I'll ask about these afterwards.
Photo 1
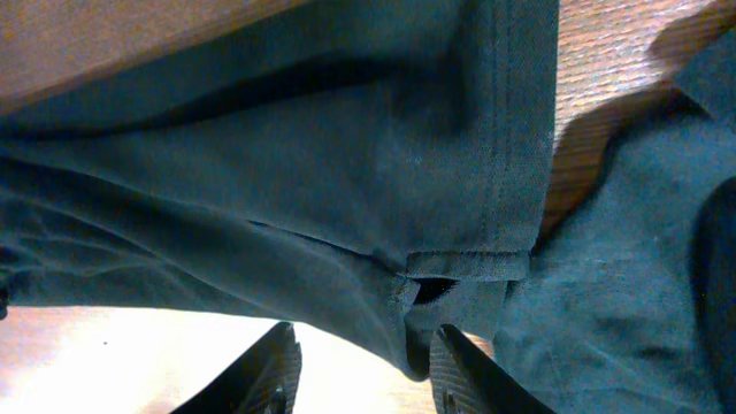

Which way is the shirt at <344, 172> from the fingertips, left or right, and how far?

0.009 m to the left

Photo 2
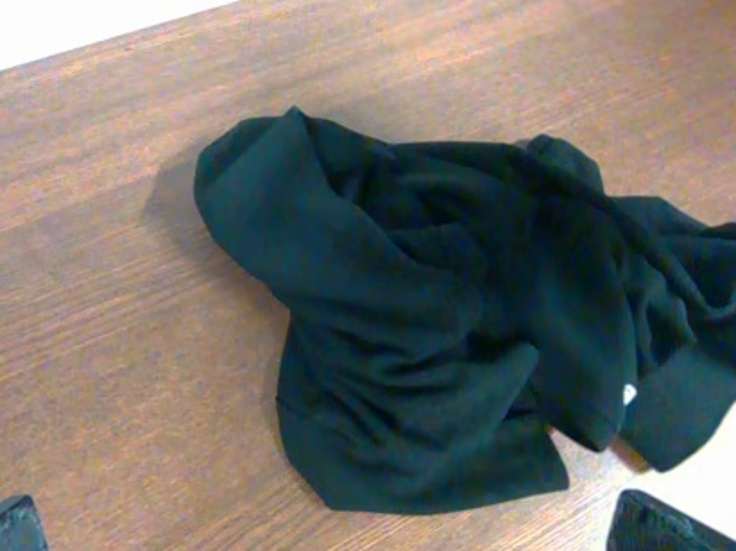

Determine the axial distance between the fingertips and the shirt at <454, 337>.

Around 0.216 m

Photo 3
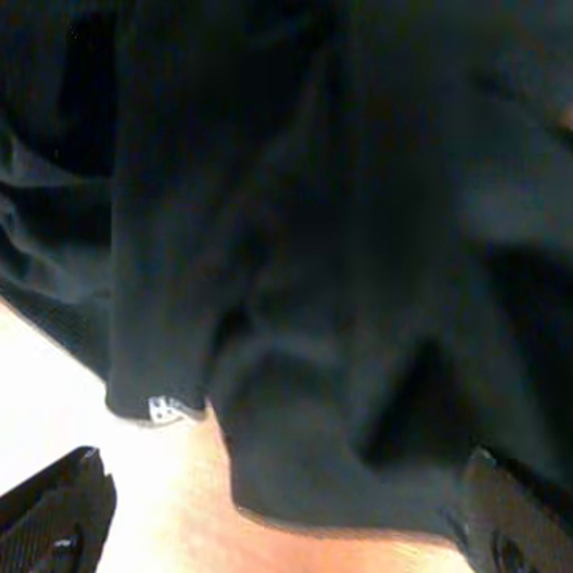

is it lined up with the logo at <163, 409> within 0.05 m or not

Nope

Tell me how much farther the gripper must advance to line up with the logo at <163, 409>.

Around 0.084 m

